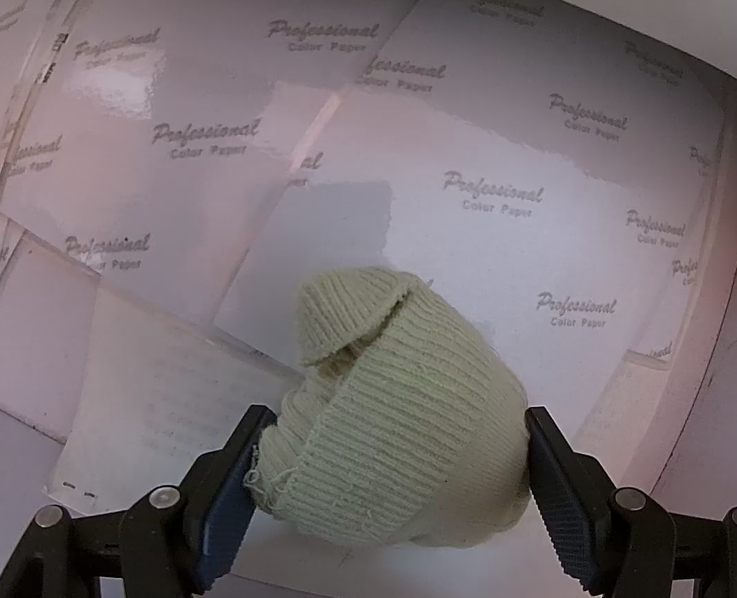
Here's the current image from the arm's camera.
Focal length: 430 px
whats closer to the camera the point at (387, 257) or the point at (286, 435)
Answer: the point at (286, 435)
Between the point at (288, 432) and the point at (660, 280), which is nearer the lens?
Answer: the point at (288, 432)
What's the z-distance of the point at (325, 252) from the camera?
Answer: approximately 165 mm
